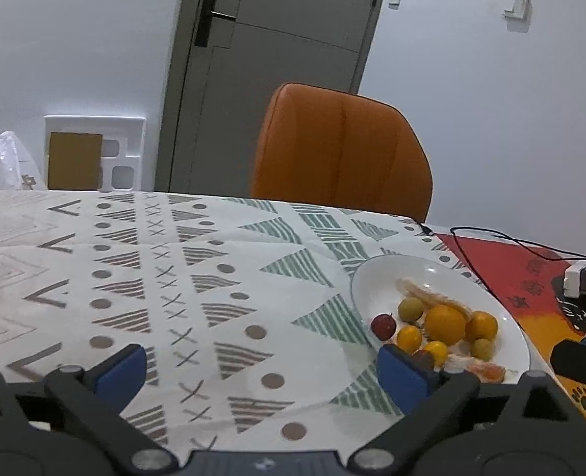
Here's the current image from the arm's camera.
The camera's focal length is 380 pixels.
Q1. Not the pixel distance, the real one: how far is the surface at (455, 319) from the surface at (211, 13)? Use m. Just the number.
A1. 1.53

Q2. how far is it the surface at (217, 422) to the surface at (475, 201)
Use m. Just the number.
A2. 1.12

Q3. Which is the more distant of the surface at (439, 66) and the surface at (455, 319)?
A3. surface at (439, 66)

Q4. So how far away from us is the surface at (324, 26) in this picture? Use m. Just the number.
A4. 1.55

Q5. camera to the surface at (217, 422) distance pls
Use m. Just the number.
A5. 0.23

